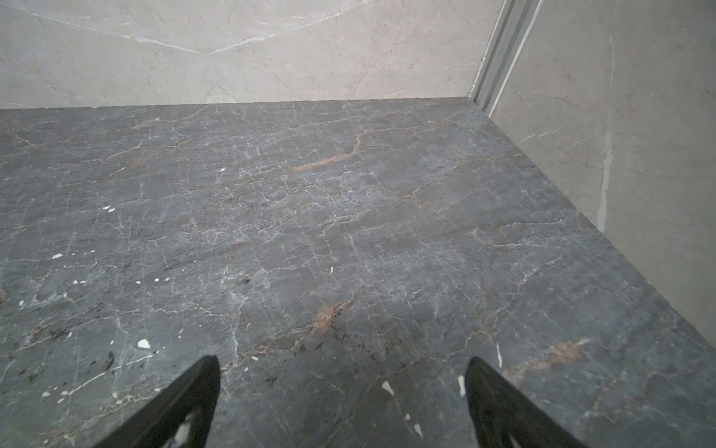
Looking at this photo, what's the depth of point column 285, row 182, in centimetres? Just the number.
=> 27.4
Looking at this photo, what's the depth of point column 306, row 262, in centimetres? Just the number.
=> 21.0
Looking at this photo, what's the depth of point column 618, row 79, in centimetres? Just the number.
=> 27.0
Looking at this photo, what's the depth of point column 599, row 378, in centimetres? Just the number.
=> 16.1
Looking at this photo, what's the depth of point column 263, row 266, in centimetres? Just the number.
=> 20.7
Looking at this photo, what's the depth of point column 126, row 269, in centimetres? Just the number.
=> 20.2
